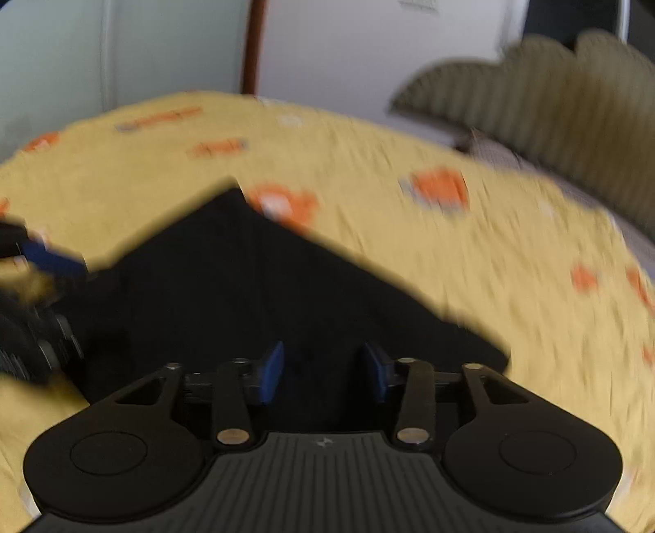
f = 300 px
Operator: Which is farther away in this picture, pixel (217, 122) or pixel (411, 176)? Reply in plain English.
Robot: Of pixel (217, 122) and pixel (411, 176), the one with the larger depth is pixel (217, 122).
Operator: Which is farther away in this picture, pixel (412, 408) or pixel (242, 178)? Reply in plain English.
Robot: Of pixel (412, 408) and pixel (242, 178), the one with the larger depth is pixel (242, 178).
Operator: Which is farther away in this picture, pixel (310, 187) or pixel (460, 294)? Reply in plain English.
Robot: Of pixel (310, 187) and pixel (460, 294), the one with the larger depth is pixel (310, 187).
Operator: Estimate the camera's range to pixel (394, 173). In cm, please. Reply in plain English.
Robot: The depth of pixel (394, 173) is 44.4 centimeters.
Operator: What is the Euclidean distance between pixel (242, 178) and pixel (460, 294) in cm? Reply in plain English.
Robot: As the crow flies, pixel (242, 178) to pixel (460, 294) is 28.1 centimeters.
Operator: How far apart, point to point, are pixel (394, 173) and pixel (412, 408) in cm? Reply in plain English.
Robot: Straight-line distance, pixel (394, 173) to pixel (412, 408): 43.0 centimeters.
